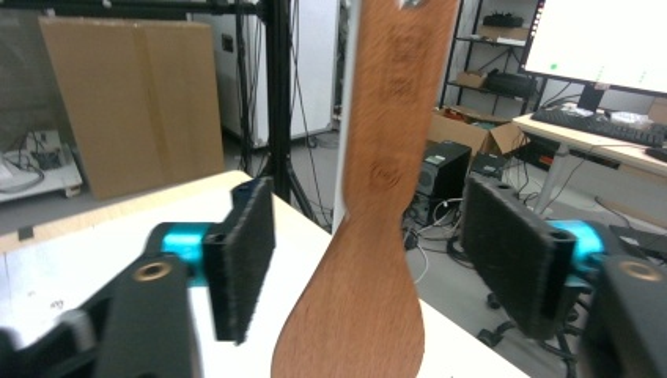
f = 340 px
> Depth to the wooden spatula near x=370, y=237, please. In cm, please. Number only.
10.2
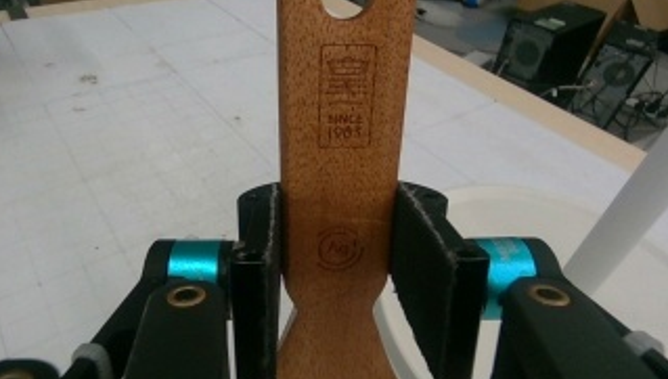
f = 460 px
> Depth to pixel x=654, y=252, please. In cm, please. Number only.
30.8
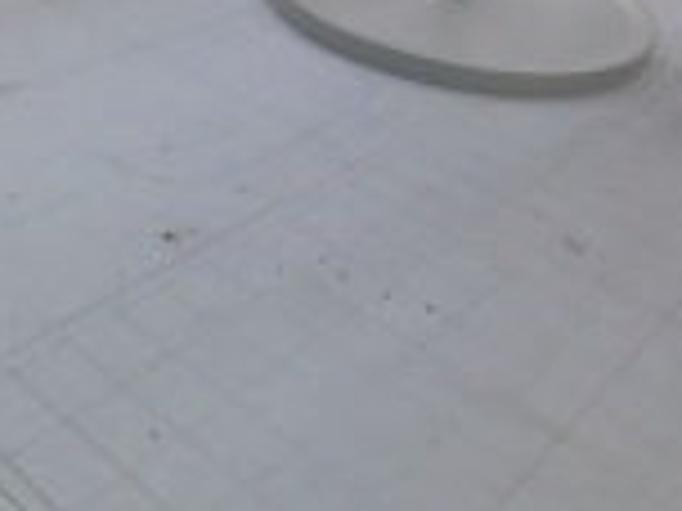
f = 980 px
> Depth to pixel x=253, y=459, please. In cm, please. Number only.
25.6
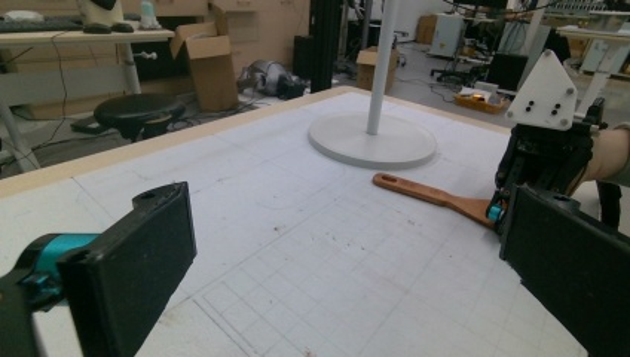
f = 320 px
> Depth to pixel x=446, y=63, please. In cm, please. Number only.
399.1
